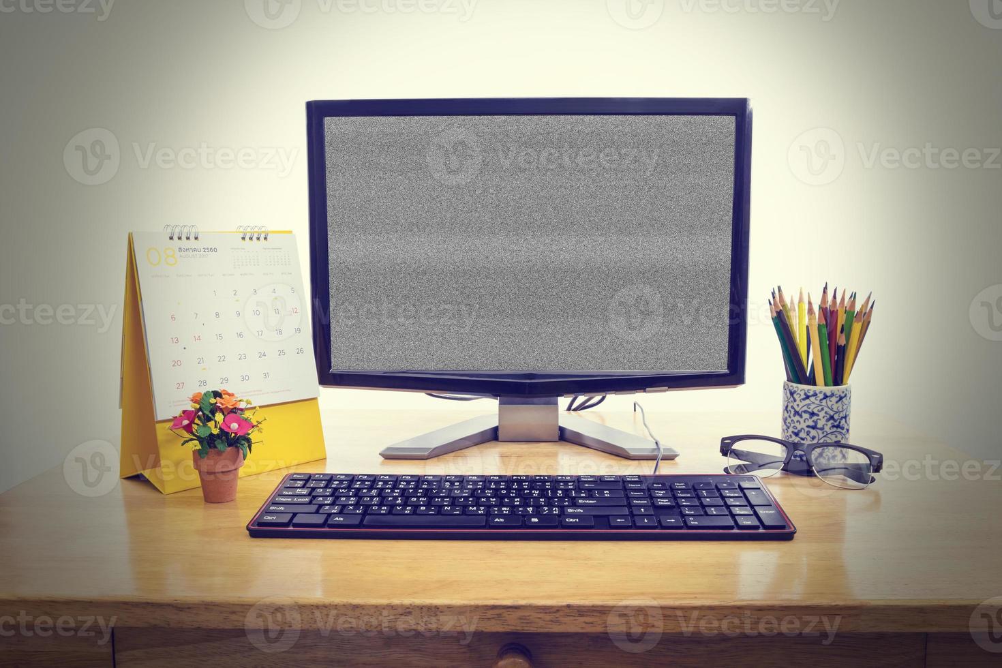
[request] What's the distance to the computer monitor at pixel <529, 249> from the camera position?
[reply] 861mm.
[request] Give me the longest visible dimension of the eyeglasses at pixel <803, 460>.
[reply] 152mm.
[request] Before I do anything, I need to know how wide the yellow calendar stand at pixel <165, 447> is.
[reply] 191mm.
[request] If I drew a straight line from the yellow calendar stand at pixel <165, 447> to the black keyboard at pixel <520, 509>, how long would it be?
[reply] 324mm.
